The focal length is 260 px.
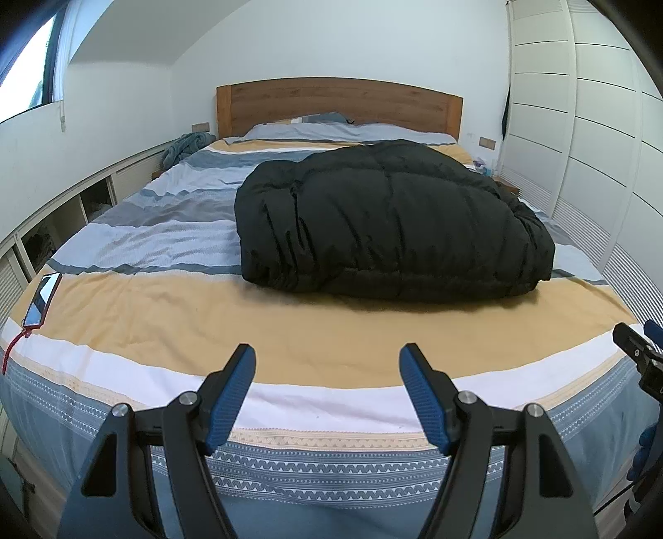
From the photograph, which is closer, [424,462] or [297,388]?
[424,462]

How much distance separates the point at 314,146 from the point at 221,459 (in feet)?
4.617

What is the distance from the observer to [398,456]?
0.527 ft

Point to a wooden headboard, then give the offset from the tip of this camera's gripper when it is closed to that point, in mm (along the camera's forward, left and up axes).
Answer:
(340, 104), offset (1327, -82, 1220)

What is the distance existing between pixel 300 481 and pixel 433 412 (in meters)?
0.138

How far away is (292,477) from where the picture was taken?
0.474ft

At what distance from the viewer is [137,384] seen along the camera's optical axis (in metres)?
0.205

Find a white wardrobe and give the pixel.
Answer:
(589, 137)

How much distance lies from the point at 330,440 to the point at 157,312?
0.279 metres

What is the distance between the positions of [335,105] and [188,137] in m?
1.054

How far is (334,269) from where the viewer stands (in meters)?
0.301

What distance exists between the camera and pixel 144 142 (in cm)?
122.1

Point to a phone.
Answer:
(42, 299)

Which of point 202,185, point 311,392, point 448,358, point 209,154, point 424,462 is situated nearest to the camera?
point 424,462

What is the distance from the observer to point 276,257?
301 millimetres

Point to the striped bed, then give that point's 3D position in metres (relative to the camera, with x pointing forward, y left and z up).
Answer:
(166, 319), at (0.285, 0.215, -0.057)

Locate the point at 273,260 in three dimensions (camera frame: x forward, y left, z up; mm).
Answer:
(303, 66, 20)

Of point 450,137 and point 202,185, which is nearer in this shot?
point 202,185

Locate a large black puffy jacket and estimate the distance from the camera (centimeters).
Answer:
(390, 224), 28.6 centimeters

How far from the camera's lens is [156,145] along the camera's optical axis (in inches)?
53.68

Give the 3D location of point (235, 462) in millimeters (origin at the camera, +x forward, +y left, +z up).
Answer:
(151, 73, -145)

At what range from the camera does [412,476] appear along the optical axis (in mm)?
144
